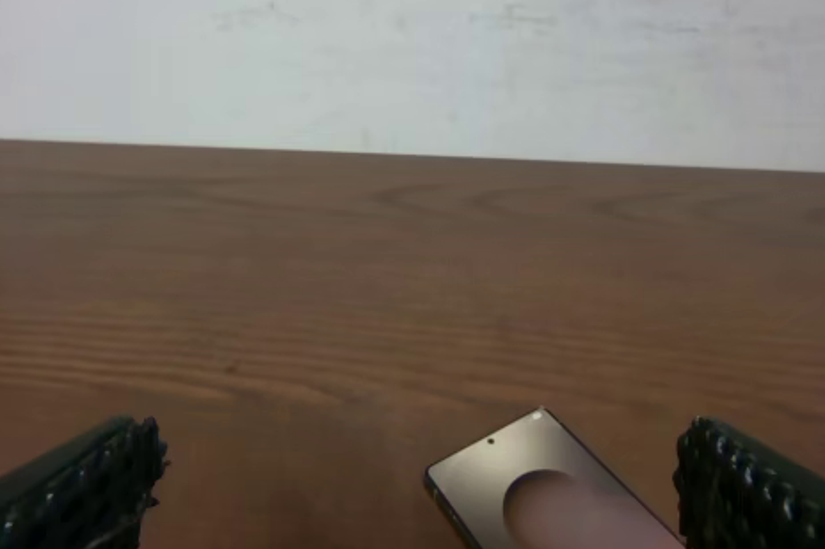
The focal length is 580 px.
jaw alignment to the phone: Right: 55mm and down: 148mm
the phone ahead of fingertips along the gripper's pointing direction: 110mm
